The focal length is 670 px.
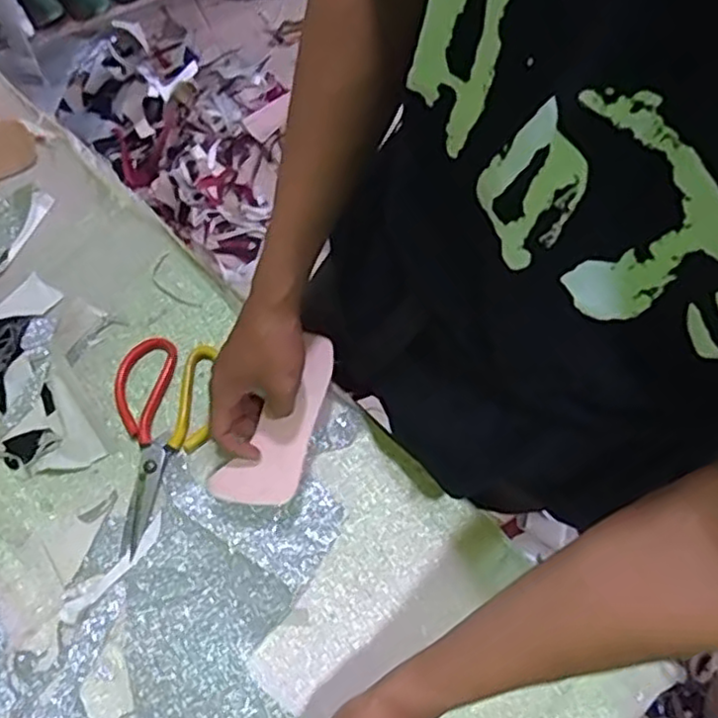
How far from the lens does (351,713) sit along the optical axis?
0.461 metres

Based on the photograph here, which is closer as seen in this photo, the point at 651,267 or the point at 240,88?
the point at 651,267

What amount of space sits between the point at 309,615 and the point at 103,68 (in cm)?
155.6

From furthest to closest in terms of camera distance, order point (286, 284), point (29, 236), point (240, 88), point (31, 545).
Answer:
point (240, 88), point (29, 236), point (31, 545), point (286, 284)

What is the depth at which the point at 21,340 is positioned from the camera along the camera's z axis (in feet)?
2.076

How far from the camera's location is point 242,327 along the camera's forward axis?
0.521 meters

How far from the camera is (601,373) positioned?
38.5cm

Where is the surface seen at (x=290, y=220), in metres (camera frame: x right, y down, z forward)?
(-0.051, -0.097, 0.485)

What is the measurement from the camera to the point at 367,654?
57.7 centimetres

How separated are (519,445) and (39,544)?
42.9 cm

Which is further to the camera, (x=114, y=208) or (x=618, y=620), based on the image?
(x=114, y=208)

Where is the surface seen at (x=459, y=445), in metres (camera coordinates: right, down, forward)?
(0.074, 0.068, 0.514)

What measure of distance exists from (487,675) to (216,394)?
288 millimetres

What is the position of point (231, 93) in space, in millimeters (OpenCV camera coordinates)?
(-320, -643, 1690)

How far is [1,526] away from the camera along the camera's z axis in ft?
1.877

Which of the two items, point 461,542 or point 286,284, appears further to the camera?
point 461,542

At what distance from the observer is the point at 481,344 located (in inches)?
17.54

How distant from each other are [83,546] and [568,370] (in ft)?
1.442

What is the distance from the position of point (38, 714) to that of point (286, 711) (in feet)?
0.705

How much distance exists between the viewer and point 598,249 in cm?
32.9

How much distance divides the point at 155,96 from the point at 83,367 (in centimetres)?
122.0

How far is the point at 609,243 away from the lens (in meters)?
0.326

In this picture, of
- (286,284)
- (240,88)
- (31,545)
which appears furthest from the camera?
(240,88)
